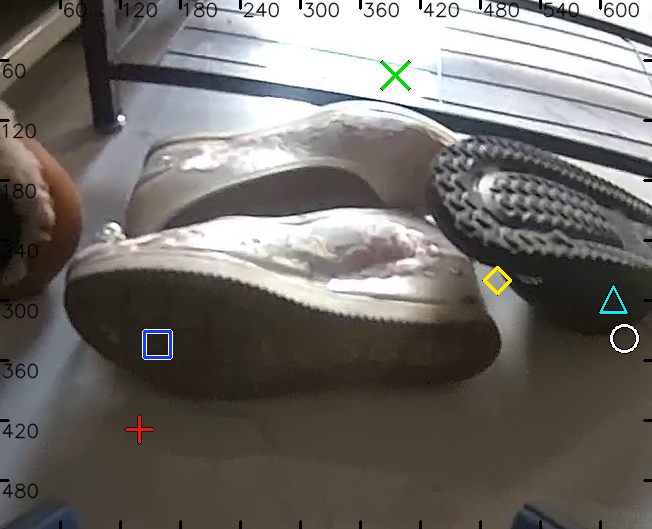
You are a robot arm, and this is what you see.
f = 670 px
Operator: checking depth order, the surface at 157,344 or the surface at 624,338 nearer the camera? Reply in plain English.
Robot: Out of the surface at 157,344 and the surface at 624,338, closest to the camera is the surface at 157,344.
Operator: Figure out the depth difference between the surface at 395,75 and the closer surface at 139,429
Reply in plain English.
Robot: Seen from the camera, the surface at 395,75 lies further off than the surface at 139,429 by about 12.4 in.
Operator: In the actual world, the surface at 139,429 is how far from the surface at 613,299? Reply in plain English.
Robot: The surface at 613,299 lies at a distance from the surface at 139,429 of about 11.2 in.
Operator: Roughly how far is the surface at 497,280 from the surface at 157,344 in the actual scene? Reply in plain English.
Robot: Taking depth into account, the surface at 497,280 and the surface at 157,344 are 9.6 in apart.
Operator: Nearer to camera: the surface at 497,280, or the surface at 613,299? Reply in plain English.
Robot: When the surface at 497,280 and the surface at 613,299 are compared by distance to the camera, the closer is the surface at 613,299.
